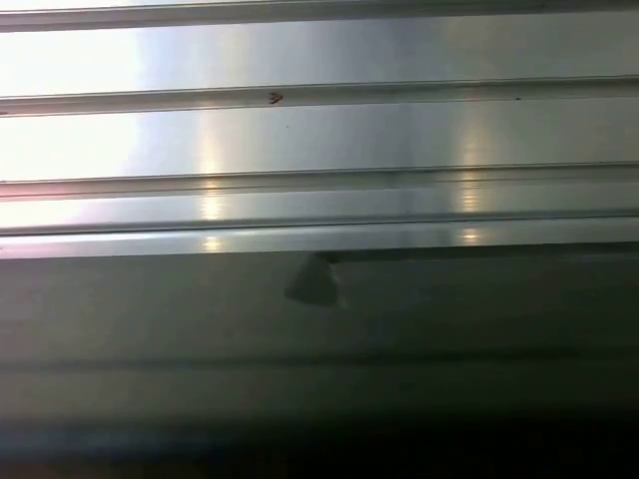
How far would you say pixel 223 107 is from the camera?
19.2 centimetres

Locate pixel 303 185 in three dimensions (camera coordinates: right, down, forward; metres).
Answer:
(-0.007, -0.030, 0.202)

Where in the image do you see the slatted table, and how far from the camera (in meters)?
(319, 131), 0.193 meters

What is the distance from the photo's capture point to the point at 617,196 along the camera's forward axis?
0.200 metres

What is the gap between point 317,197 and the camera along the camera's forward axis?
20.3cm

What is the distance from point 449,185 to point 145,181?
0.154 m

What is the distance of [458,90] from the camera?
18.9 cm

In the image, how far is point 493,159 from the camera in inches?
7.56

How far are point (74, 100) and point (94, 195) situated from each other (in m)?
0.046

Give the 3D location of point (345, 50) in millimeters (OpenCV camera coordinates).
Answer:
(14, -92, 187)

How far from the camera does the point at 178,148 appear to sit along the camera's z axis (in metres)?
0.194

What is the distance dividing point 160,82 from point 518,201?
0.616 feet

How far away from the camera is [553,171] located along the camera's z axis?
7.85 inches

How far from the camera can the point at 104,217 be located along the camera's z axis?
204 millimetres

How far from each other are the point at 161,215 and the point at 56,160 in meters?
0.056
